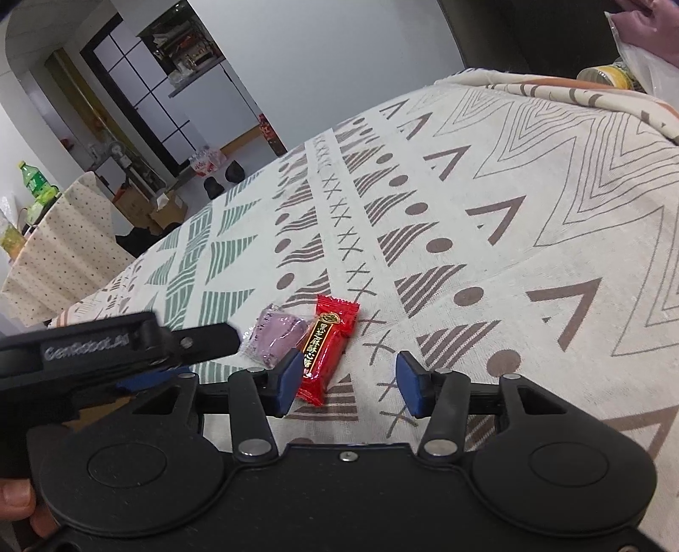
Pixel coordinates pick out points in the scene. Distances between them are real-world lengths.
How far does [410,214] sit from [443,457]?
8.18 inches

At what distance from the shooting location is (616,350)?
0.110m

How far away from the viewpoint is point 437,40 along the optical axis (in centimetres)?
105.1

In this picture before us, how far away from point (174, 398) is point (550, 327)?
16.8 cm

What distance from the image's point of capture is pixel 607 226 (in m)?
0.139

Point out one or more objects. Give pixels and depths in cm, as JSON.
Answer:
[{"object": "red bar", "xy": [327, 348], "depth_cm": 19.0}]

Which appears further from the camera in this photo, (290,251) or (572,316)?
(290,251)

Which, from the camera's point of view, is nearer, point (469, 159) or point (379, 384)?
point (379, 384)

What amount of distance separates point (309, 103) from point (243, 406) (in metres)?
1.401

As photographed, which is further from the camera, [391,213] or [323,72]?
[323,72]

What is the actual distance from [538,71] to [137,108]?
340.9 centimetres

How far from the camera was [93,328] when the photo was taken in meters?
0.086

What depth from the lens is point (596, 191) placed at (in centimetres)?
14.9

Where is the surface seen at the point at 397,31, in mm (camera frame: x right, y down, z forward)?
(205, -1035, 1018)

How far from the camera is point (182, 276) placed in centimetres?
37.4

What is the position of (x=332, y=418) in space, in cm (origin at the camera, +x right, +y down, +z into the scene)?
(-1.0, 8.1, 17.0)

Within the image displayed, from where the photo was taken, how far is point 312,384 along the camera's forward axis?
0.594ft

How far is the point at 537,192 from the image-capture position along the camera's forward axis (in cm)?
18.5
